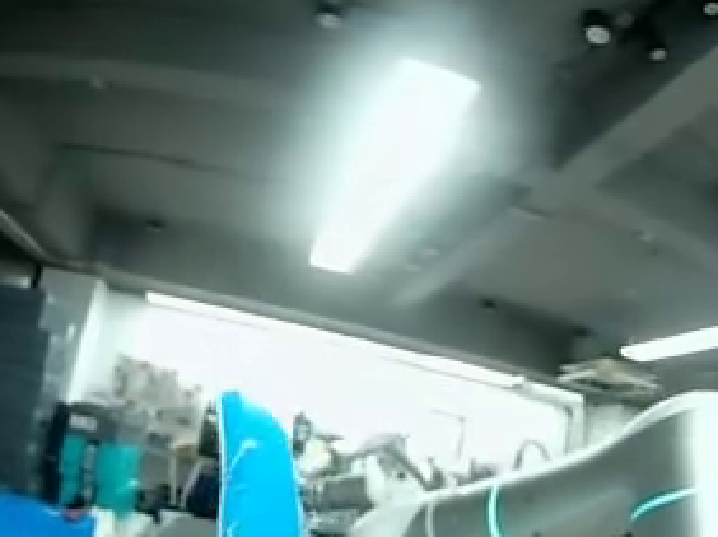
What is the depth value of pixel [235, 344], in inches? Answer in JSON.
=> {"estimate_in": 176.5}
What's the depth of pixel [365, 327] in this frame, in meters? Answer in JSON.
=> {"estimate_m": 4.419}
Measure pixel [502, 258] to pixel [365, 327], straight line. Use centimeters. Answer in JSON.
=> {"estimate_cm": 133.5}
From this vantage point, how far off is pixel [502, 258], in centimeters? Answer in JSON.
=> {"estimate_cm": 367.7}
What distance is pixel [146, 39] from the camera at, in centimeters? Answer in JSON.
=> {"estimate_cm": 234.1}
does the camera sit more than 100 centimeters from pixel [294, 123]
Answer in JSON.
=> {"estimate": true}
